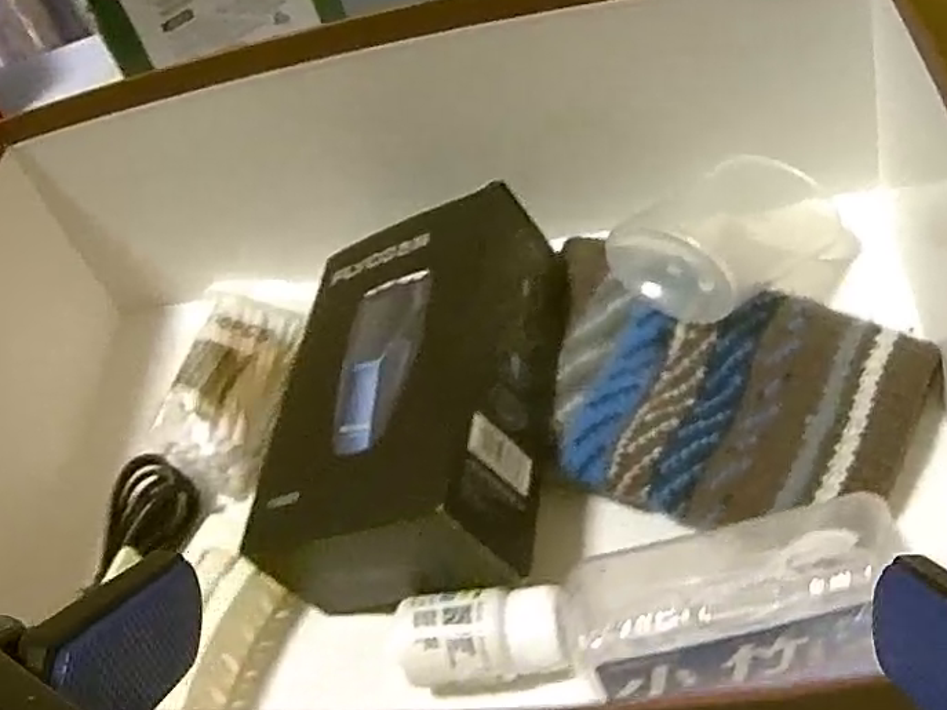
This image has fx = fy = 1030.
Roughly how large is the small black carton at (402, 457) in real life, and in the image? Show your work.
Real span ≈ 13.7 cm
Edges: (378, 609), (442, 205)
Apparent span = sqrt((442 - 378)^2 + (609 - 205)^2) = 409 px
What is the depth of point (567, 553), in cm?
32.4
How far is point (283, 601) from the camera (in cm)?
33.1
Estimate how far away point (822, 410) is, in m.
0.311
